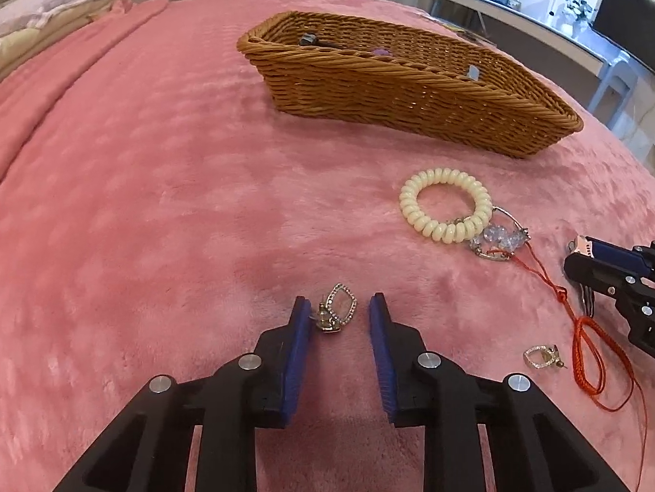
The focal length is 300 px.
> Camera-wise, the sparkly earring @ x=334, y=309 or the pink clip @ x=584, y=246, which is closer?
Going with the sparkly earring.
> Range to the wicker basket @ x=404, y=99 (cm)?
It's roughly 19.3 cm from the lens.
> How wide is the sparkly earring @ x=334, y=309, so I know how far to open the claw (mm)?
Around 14 mm across.
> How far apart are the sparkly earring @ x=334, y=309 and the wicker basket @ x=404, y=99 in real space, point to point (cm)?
Best guess: 15.4 cm.
